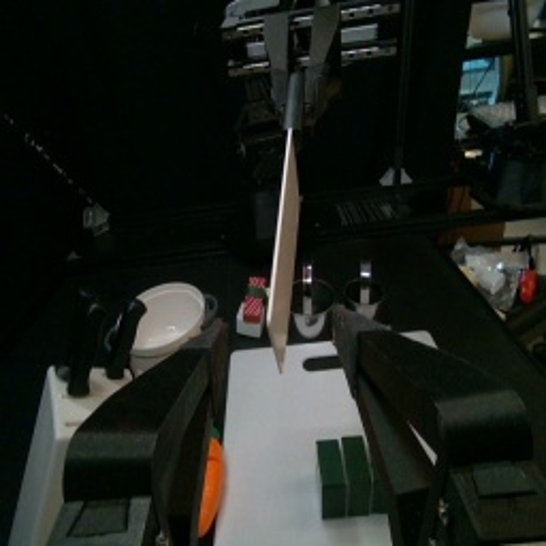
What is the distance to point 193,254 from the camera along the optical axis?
67.2cm

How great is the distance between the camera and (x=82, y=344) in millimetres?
246

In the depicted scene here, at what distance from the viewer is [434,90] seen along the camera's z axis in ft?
2.542

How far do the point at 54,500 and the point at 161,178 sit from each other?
25.12 inches

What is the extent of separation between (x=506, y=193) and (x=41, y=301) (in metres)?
0.928

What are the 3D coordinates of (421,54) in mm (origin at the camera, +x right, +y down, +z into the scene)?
(332, -374, 745)

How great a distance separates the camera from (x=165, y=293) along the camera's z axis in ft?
1.604

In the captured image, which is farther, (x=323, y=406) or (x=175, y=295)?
(x=175, y=295)

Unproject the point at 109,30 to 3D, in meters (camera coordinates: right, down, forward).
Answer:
(-0.339, -0.380, 0.684)

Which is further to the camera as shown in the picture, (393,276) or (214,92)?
(214,92)

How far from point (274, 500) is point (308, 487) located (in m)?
0.035

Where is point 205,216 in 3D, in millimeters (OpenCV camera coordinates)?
(-161, -105, 795)

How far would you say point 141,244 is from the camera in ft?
2.389

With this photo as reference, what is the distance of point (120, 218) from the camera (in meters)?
0.802

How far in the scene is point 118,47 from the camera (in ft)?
2.281

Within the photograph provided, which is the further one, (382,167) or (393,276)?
(382,167)

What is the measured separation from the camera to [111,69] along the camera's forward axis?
708 millimetres

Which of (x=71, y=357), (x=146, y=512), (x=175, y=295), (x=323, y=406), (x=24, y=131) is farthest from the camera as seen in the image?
(x=24, y=131)

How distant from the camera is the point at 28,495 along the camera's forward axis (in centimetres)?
27.1

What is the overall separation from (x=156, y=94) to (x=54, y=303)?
38.8cm

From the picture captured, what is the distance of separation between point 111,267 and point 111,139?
0.240 metres

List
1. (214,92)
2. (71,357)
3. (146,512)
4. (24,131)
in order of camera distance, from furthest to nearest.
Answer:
(214,92) → (24,131) → (71,357) → (146,512)

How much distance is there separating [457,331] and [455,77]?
0.528 meters
